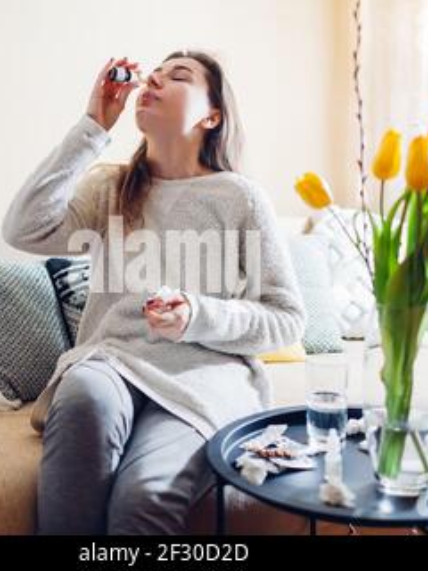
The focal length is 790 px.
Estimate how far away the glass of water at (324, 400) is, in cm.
126.6
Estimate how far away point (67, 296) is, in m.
1.838
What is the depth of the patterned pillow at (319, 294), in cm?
214.2
